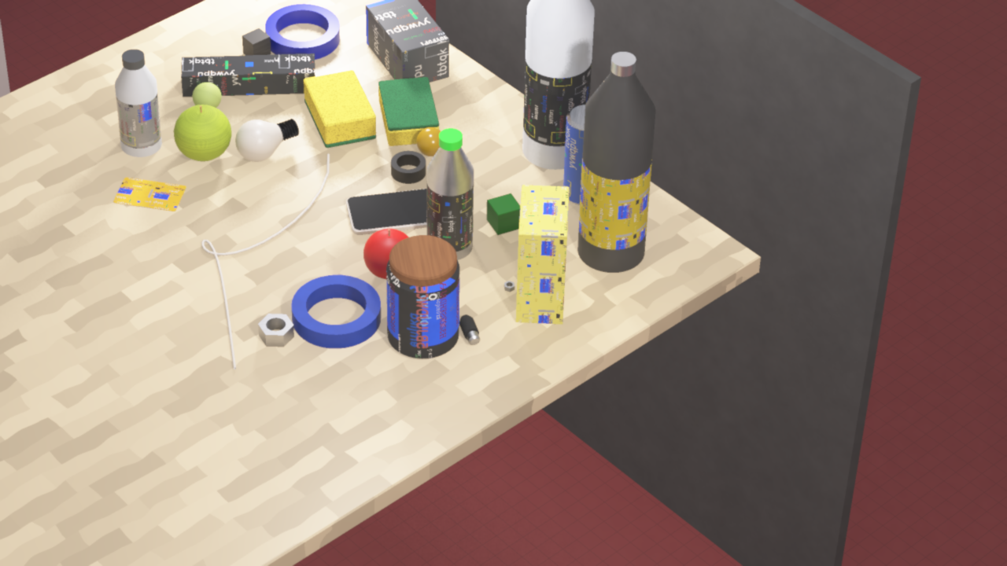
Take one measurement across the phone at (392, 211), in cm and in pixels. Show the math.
Physical size ~ 10.3 cm
Edge pixels: (349, 216), (426, 208)
Apparent size = sqrt((426 - 349)**2 + (216 - 208)**2) = 77 px
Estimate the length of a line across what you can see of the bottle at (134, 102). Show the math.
Physical size ~ 5.4 cm
Edge pixels: (116, 104), (157, 101)
Apparent size = sqrt((157 - 116)**2 + (104 - 101)**2) = 41 px
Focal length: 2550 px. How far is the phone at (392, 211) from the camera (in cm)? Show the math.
Distance from the camera = focal length * physical size / apparent size = 2550 * 10.3 / 77 = 341.1 cm
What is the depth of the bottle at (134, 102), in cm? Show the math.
Distance from the camera = focal length * physical size / apparent size = 2550 * 5.4 / 41 = 335.9 cm
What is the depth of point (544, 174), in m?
3.438
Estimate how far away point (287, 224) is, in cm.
335.0
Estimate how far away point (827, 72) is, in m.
3.459
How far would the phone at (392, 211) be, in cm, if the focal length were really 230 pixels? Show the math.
Distance from the camera = focal length * physical size / apparent size = 230 * 10.3 / 77 = 30.8 cm
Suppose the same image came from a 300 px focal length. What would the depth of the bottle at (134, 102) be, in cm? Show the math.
Distance from the camera = focal length * physical size / apparent size = 300 * 5.4 / 41 = 39.5 cm
